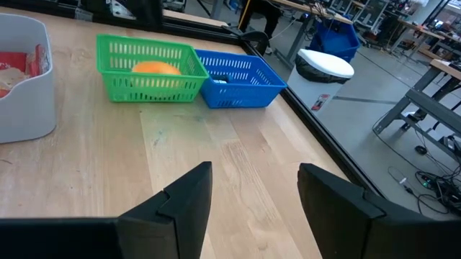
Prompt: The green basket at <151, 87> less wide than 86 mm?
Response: No

